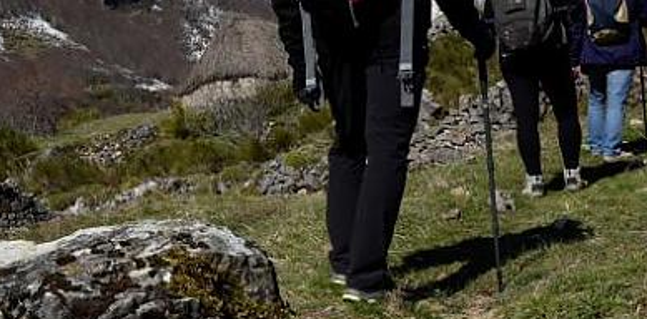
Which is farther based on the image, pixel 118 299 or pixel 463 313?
pixel 463 313

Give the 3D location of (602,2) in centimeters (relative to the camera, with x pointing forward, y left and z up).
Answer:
(843, -227, 129)

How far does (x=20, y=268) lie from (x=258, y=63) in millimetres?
19637

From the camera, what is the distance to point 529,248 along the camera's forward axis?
6.16 metres

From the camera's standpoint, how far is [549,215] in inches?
280

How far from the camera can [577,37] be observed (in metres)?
8.71

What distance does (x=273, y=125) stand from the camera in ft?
60.3

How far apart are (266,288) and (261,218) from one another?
5464mm

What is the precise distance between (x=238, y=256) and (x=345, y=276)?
6.35 feet

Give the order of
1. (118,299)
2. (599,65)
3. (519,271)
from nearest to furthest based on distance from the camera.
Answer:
(118,299) → (519,271) → (599,65)

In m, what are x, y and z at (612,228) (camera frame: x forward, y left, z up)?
(6.36, -1.74, -0.41)

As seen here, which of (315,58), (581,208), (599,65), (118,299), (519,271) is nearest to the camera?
(118,299)

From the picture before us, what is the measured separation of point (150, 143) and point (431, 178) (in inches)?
436

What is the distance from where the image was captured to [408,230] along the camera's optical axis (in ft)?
23.3

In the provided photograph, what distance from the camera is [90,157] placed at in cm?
1965

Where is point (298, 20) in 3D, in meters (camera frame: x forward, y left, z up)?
(4.76, 0.12, 0.67)

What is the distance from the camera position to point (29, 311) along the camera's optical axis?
2.90 meters

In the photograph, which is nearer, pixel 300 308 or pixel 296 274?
pixel 300 308

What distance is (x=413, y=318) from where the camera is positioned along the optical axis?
4.84m

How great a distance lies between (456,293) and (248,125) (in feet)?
47.3

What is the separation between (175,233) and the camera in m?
3.37

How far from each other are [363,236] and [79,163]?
45.6 ft

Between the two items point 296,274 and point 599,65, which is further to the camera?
point 599,65
